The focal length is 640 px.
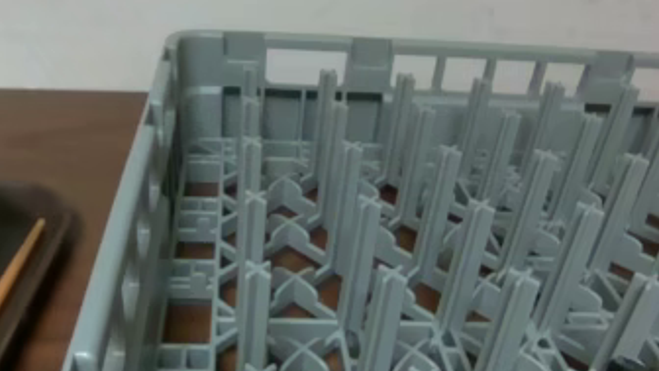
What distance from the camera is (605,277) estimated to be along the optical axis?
15.16 inches

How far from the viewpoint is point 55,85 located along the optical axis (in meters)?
0.578

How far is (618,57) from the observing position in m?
0.481

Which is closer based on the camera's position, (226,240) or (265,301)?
(265,301)

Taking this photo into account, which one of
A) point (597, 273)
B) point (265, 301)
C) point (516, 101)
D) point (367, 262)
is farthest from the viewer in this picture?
point (516, 101)

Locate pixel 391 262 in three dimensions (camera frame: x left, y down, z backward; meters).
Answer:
(-0.037, 0.046, -0.393)

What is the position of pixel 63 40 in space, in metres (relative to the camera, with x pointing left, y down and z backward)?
(0.242, -0.133, -0.559)

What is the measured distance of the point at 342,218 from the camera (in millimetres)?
355

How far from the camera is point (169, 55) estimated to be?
0.403 metres

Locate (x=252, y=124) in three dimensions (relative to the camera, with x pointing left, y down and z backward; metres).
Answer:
(0.052, -0.040, -0.419)

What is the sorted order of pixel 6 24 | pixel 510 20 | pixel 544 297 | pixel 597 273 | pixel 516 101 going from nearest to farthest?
pixel 544 297 → pixel 597 273 → pixel 516 101 → pixel 6 24 → pixel 510 20

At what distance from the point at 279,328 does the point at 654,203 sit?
30.0 cm

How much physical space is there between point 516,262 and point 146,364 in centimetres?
22.1

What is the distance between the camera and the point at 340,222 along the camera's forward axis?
356 mm

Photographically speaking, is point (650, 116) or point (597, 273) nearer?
point (597, 273)

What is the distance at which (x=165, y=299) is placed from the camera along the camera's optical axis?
1.062ft

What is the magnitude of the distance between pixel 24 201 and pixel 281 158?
7.18 inches

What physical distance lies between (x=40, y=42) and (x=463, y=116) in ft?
1.238

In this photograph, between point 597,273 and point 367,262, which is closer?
point 367,262

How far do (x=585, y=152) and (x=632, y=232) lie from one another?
0.223 feet

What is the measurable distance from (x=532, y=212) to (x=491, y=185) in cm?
5.3

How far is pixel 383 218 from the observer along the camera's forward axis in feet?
1.456

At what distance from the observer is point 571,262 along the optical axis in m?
0.325
